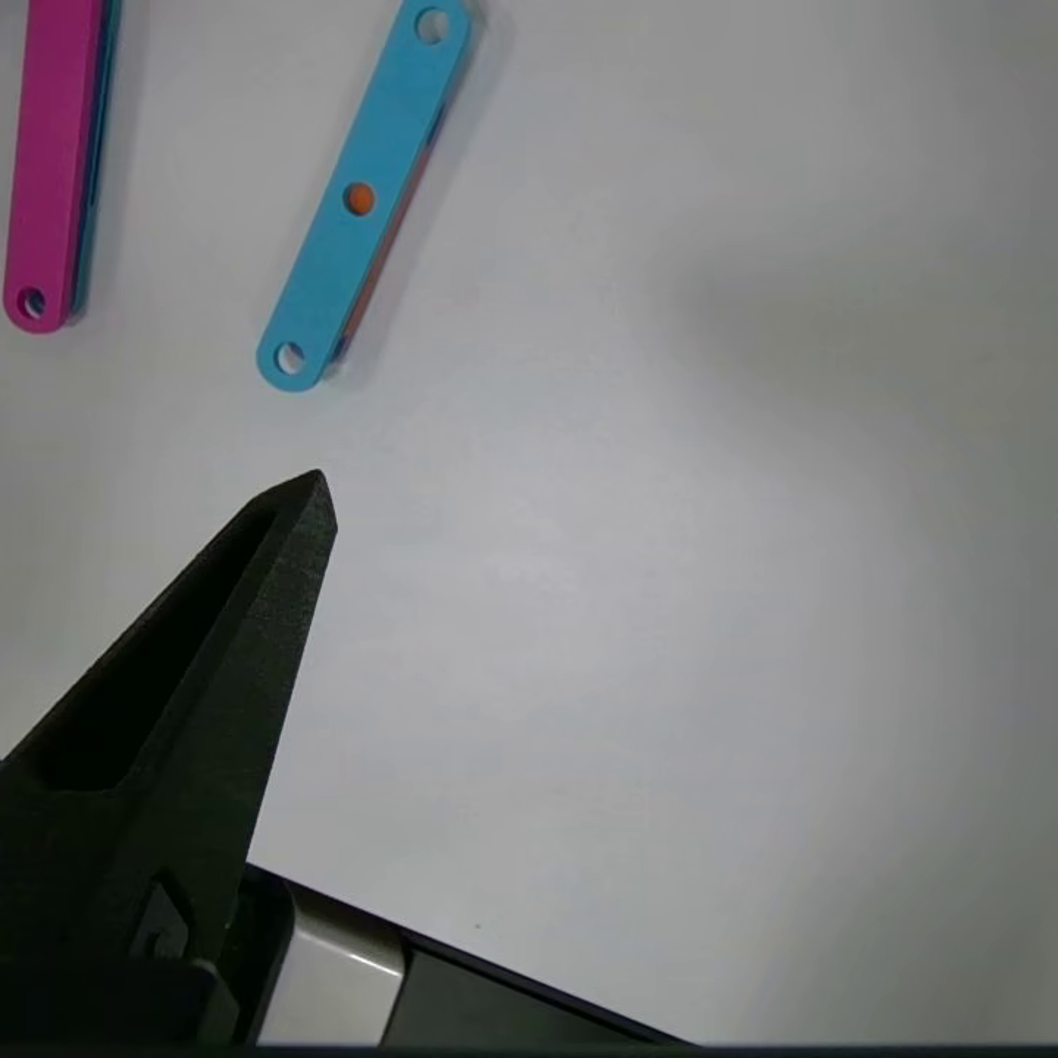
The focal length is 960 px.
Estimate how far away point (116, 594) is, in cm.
31.9
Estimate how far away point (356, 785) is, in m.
0.321
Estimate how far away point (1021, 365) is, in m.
0.271
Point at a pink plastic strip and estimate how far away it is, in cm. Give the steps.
Location: (55, 152)
Edges: (15, 161), (86, 168)
Size in the image = √((86 − 15)² + (168 − 161)²) = 71 px
Real size ≈ 2.2 cm
Distance from the camera = focal length × real size / size in the image = 960 × 2.2 / 71 = 29.7 cm
